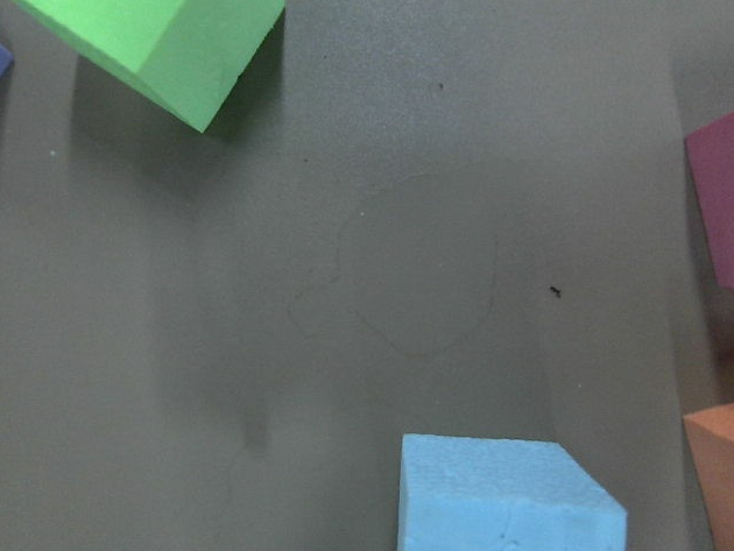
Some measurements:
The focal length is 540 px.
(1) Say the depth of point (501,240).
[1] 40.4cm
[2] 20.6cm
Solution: [2] 20.6cm
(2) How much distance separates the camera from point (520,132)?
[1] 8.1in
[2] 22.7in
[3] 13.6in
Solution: [1] 8.1in
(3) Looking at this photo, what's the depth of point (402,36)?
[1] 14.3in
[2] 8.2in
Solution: [2] 8.2in
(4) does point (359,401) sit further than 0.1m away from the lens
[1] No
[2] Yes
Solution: [2] Yes
